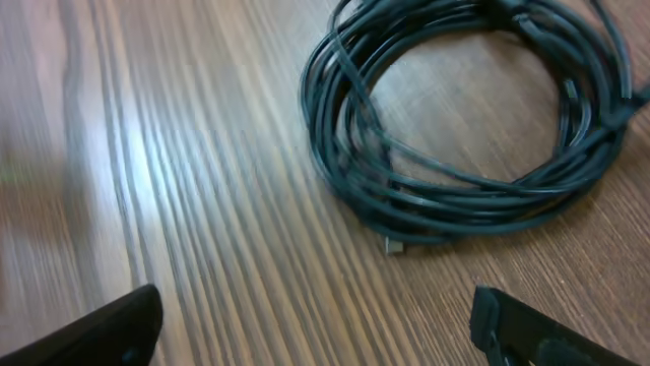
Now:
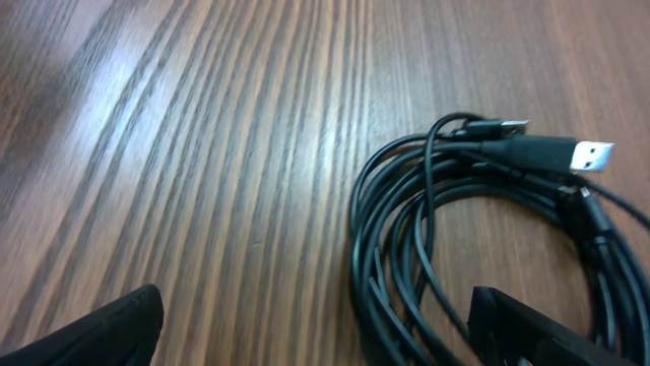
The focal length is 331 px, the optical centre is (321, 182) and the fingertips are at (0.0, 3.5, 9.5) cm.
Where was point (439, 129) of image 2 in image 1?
[339, 21]
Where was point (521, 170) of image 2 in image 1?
[424, 4]
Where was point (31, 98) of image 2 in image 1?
[61, 192]
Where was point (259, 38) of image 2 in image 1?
[172, 45]
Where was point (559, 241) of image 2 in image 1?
[498, 41]
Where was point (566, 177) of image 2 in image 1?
out of view
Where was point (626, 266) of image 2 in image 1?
[561, 21]
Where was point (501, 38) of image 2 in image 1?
out of view
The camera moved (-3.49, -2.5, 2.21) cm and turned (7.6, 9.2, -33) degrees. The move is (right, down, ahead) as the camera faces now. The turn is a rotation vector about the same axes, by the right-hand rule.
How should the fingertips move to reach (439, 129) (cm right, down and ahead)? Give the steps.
In image 1: (339, 21)
Lens distortion: small
With the camera's turn undone = (339, 21) rotated by (-7.6, -9.2, 33) degrees = (357, 91)
Disparity in x = 357 - 439 = -82 px
Pixels from centre = 357 - 321 = 36 px
Depth = (focal length * move right - pixels from centre * move ahead) / disparity = (331 * (-3.49) - 36 * 2.21) / (-82) = (-1155.19 - 79.56) / (-82) = -1234.75 / (-82) = 15.1 cm
Right of the camera = (x - centre x) * depth / focal length = (439 - 321) * 15.1 / 331 = 5.4 cm
Down from the camera = (y - centre y) * depth / focal length = (129 - 182) * 15.1 / 331 = -2.4 cm
From the fingertips = (right, down, depth) - fingertips = (5.4, -2.4, 15.1) - (0.0, 3.5, 9.5) = (5.4, -5.9, 5.6) cm
Between the fingers? no
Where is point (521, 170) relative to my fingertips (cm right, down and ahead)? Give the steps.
In image 1: (424, 4)
Lens distortion: small
With the camera's turn undone = (424, 4) rotated by (-7.6, -9.2, 33) degrees = (427, 123)
Disparity in x = 427 - 521 = -94 px
Pixels from centre = 427 - 321 = 106 px
Depth = (focal length * move right - pixels from centre * move ahead) / disparity = (331 * (-3.49) - 106 * 2.21) / (-94) = (-1155.19 - 234.26) / (-94) = -1389.45 / (-94) = 14.8 cm
Right of the camera = (x - centre x) * depth / focal length = (521 - 321) * 14.8 / 331 = 8.9 cm
Down from the camera = (y - centre y) * depth / focal length = (170 - 182) * 14.8 / 331 = -0.5 cm
From the fingertips = (right, down, depth) - fingertips = (8.9, -0.5, 14.8) - (0.0, 3.5, 9.5) = (8.9, -4.0, 5.3) cm
Between the fingers? no
